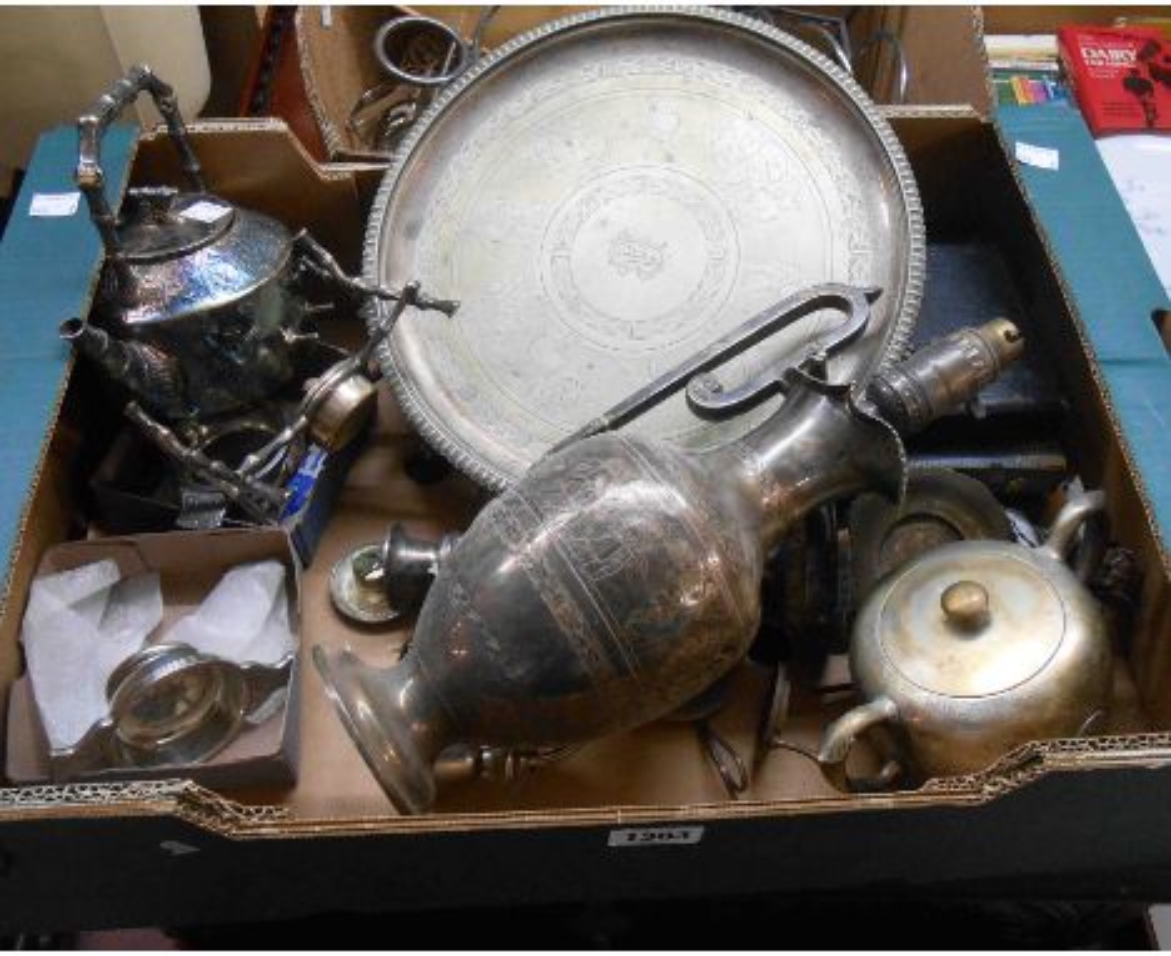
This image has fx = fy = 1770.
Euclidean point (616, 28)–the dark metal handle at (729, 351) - 245 millimetres
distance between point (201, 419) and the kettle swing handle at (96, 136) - 177 millimetres
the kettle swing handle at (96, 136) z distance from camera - 920 millimetres
